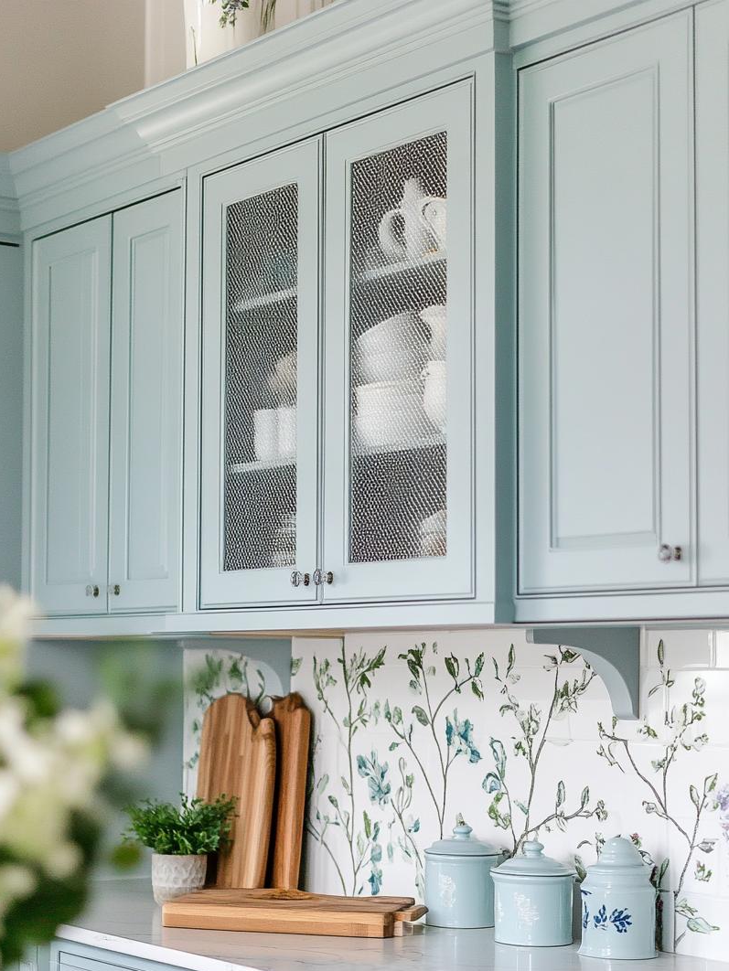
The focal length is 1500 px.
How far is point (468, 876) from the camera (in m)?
2.660
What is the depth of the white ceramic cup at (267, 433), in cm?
274.8
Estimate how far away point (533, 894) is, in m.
2.479
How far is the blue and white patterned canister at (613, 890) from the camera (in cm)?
236.1
